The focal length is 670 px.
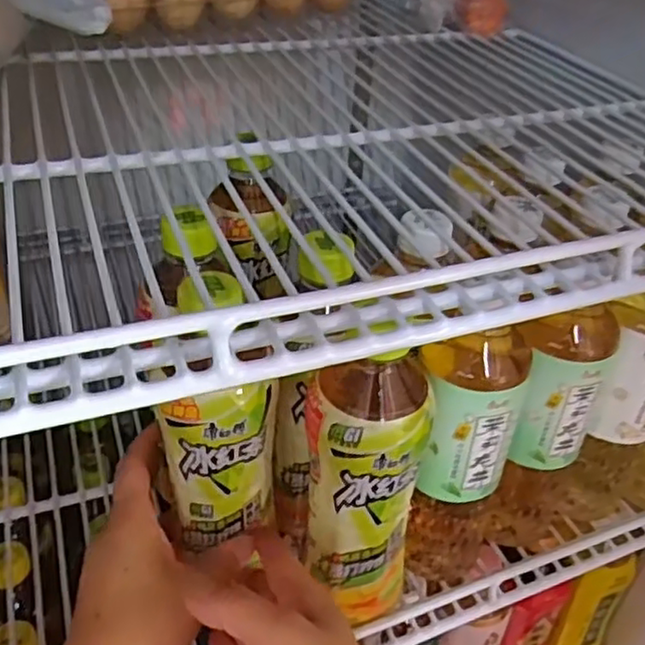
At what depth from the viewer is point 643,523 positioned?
1.553 feet

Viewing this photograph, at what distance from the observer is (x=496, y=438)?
359 mm

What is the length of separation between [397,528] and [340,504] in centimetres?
4.7

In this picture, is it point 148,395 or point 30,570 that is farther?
point 30,570

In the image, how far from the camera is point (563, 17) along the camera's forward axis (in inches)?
22.00

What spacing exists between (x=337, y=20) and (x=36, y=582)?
1.610 ft

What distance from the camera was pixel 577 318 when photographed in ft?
1.206

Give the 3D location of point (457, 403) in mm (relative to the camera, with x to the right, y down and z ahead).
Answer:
(71, 42, 347)

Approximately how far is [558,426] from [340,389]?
0.148 metres

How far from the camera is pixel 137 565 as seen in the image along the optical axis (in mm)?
340

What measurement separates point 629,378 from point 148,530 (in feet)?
0.946

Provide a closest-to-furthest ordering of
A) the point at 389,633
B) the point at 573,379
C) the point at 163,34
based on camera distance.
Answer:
the point at 573,379
the point at 389,633
the point at 163,34

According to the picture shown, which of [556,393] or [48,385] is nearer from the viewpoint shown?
[48,385]

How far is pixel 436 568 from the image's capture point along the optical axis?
1.452ft

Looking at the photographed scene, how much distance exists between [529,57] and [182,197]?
29.7 cm

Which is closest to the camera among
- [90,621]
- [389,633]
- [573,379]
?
[90,621]

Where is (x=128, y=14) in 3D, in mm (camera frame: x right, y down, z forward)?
(-137, -217, 471)

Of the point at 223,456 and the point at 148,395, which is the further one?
the point at 223,456

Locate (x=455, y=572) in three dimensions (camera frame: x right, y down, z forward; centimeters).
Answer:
(8.9, 16.7, 44.5)

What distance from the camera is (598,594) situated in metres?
0.590

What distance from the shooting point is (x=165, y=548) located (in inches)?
13.88

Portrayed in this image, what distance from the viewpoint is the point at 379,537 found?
36.0 centimetres

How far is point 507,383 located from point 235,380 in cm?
18.1
